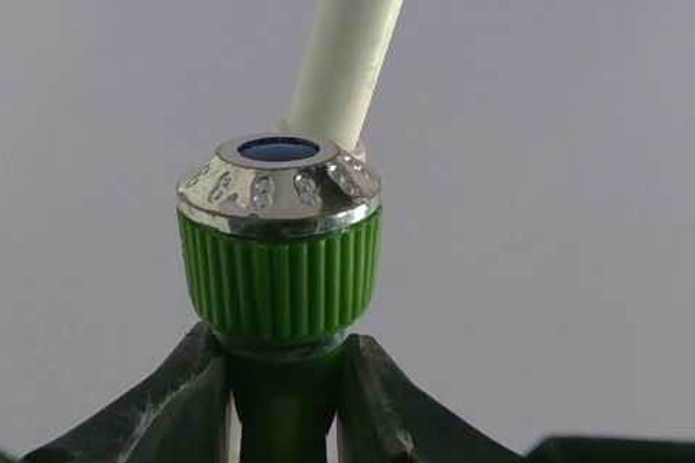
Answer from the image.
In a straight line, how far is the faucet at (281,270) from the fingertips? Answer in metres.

0.051 m.

